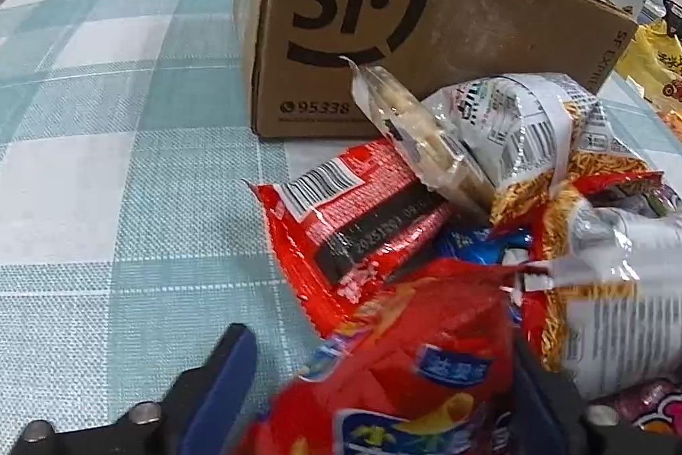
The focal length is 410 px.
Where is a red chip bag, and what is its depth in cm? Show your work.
Location: (353, 219)
Edge pixels: (301, 175), (389, 276)
Apparent span = √((389 - 301)² + (276 - 175)²) = 134 px
True span ≈ 6.0 cm
Distance = focal length · true span / apparent span = 410 · 6.0 / 134 = 18.4 cm
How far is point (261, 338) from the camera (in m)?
0.163
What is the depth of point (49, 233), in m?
0.161
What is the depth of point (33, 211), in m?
0.165
